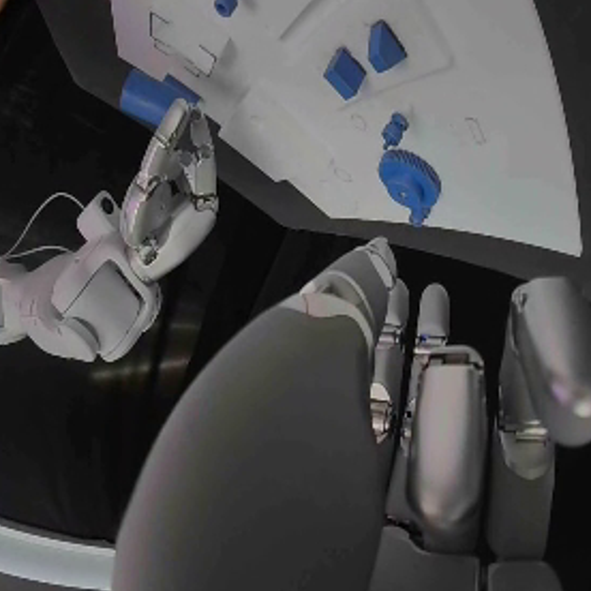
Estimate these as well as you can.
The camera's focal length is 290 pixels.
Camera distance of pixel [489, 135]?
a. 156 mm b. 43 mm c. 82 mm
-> a
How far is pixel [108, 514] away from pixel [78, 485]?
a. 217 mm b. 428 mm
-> a
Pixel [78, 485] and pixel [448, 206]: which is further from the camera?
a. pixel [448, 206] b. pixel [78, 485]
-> b
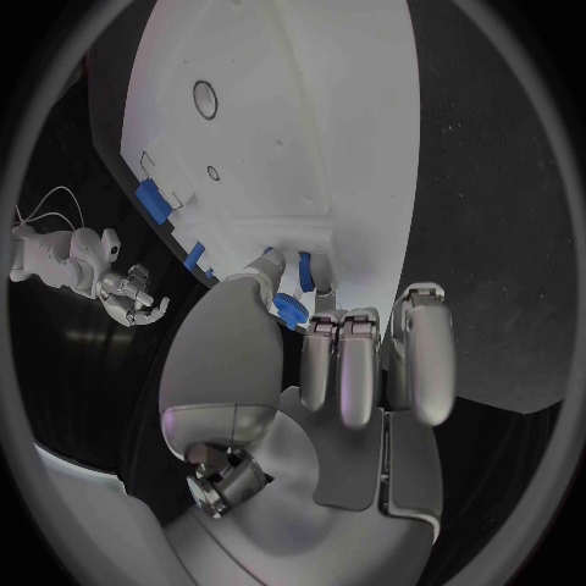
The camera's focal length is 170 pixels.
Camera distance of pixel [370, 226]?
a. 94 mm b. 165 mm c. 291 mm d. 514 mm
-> a
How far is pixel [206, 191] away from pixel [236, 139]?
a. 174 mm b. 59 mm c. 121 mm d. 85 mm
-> d
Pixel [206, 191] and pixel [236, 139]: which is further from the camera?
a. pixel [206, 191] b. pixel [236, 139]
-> a
